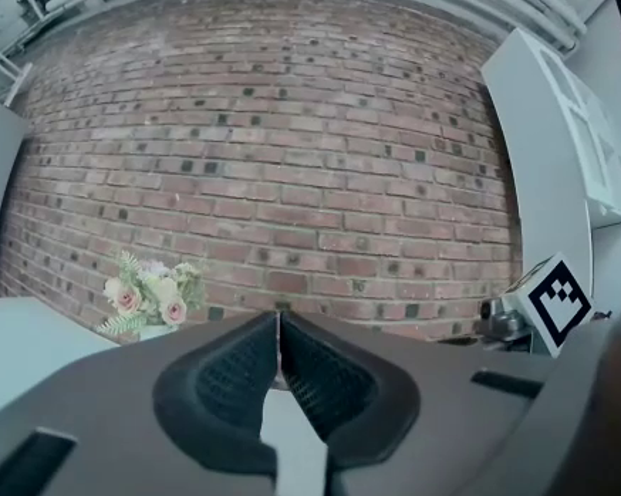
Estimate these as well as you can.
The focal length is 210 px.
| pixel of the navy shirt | no navy shirt visible |
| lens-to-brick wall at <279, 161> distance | 59.7 centimetres |
